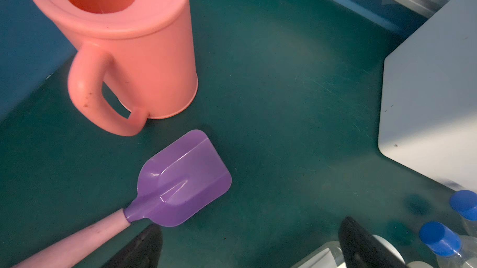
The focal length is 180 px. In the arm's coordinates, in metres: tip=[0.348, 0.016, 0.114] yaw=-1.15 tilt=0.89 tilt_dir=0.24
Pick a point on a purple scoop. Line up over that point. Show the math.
Purple scoop: pixel (182, 180)
Spot straight below the gripper: (225, 217)
Offset right in the picture ≈ -0.047 m
Offset up in the picture ≈ 0.033 m
Picture right, in the arm's axes = (cos(yaw), sin(yaw)) = (cos(-1.15), sin(-1.15)) = (0.408, -0.913)
Picture up, in the arm's axes = (-sin(yaw), cos(yaw)) = (0.913, 0.408)
Move = offset right × picture right + offset up × picture up = -0.047 × (0.408, -0.913) + 0.033 × (0.913, 0.408) = (0.011, 0.056) m
Target = tip + move = (0.348, 0.016) + (0.011, 0.056) = (0.359, 0.072) m
Length of the move = √(0.011² + 0.056²) = 0.057 m
Lined up before moving (within 0.02 m)? 0.057 ≥ 0.02, so no
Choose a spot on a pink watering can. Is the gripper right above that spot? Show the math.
Pink watering can: pixel (122, 37)
Spot straight below the gripper: (225, 217)
Offset right in the picture ≈ -0.079 m
Offset up in the picture ≈ 0.099 m
Picture right, in the arm's axes = (cos(yaw), sin(yaw)) = (cos(-1.15), sin(-1.15)) = (0.408, -0.913)
Picture up, in the arm's axes = (-sin(yaw), cos(yaw)) = (0.913, 0.408)
Move = offset right × picture right + offset up × picture up = -0.079 × (0.408, -0.913) + 0.099 × (0.913, 0.408) = (0.058, 0.113) m
Target = tip + move = (0.348, 0.016) + (0.058, 0.113) = (0.406, 0.129) m
Length of the move = √(0.058² + 0.113²) = 0.127 m
Lined up (within 0.02 m)? 0.127 ≥ 0.02, so no
